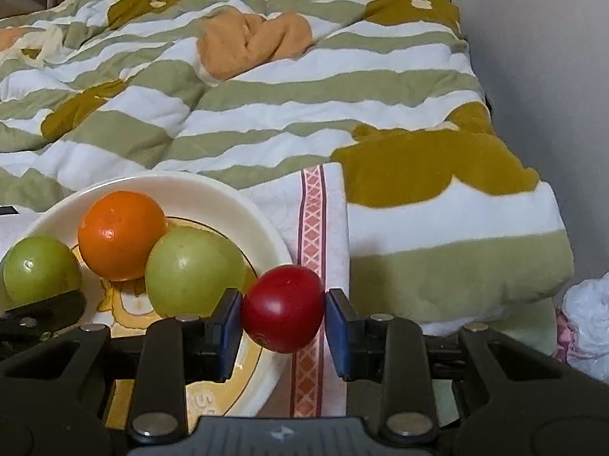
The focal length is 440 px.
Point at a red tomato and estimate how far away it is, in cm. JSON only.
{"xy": [282, 309], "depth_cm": 13.1}
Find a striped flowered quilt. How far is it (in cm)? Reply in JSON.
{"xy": [244, 81], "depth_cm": 74.4}
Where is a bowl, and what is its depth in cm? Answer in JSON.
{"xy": [188, 199], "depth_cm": 28.1}
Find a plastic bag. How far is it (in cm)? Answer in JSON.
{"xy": [608, 311], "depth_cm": 44.7}
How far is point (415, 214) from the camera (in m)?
0.40
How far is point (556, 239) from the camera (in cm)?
35.8
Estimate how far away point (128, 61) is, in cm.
80.9
